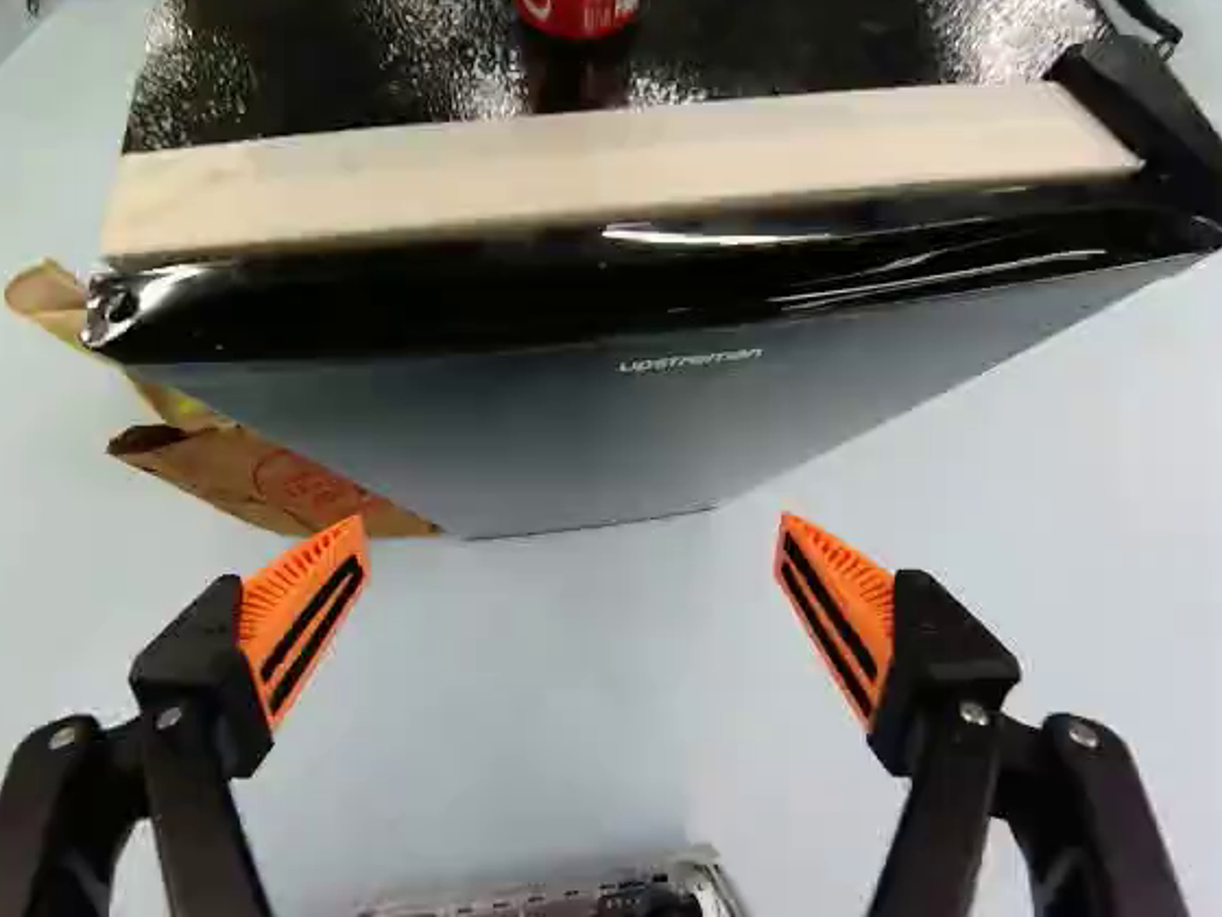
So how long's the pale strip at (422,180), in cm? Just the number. 41.3
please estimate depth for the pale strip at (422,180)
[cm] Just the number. 20.6
